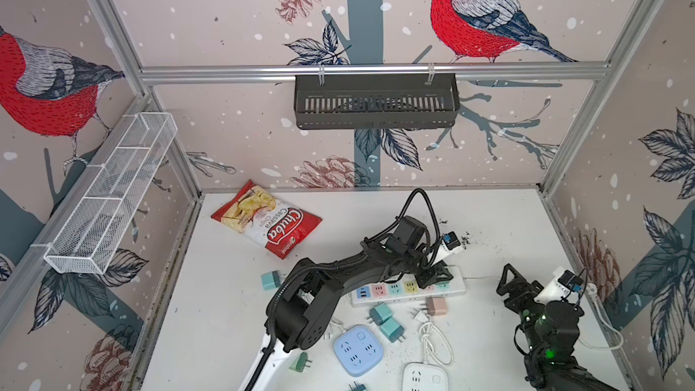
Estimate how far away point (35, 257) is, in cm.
62.7
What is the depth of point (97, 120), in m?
0.83
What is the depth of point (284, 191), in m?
1.26
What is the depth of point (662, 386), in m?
0.81
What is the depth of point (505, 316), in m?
0.94
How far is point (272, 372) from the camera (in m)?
0.62
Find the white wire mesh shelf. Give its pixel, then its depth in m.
(80, 248), 0.704 m
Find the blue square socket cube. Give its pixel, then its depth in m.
(359, 352), 0.856 m
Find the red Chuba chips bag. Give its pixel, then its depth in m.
(281, 227), 1.084 m
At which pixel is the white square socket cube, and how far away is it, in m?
(425, 385), 0.807 m
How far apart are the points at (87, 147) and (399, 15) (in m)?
0.77
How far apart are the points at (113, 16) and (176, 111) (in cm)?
27.1
